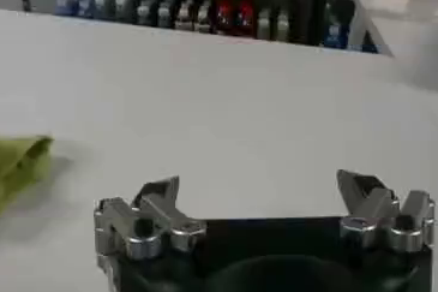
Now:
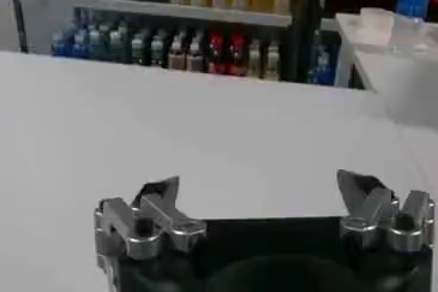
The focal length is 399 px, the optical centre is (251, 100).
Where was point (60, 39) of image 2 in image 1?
[65, 5]
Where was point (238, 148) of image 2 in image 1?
[250, 109]
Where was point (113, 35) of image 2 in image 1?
[118, 1]
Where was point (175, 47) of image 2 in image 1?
[182, 14]
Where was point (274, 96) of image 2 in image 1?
[286, 60]
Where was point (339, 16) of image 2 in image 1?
out of view
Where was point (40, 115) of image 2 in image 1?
[42, 73]
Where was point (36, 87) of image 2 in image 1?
[39, 45]
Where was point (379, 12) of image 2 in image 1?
out of view
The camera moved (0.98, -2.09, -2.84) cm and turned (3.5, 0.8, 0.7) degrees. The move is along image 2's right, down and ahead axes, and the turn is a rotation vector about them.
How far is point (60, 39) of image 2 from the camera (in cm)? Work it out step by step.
Same point in image 1: (65, 5)
Lens distortion: small
Without the rotation = (65, 5) rotated by (-3.5, -0.8, -0.7) degrees = (60, 32)
Disparity in y = 32 − 39 = -7 px, too small to triangulate
Estimated depth ≈ 145.3 cm
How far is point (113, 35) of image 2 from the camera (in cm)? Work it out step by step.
Same point in image 1: (118, 1)
Lens distortion: small
Without the rotation = (118, 1) rotated by (-3.5, -0.8, -0.7) degrees = (113, 28)
Disparity in y = 28 − 35 = -7 px, too small to triangulate
Estimated depth ≈ 144.0 cm
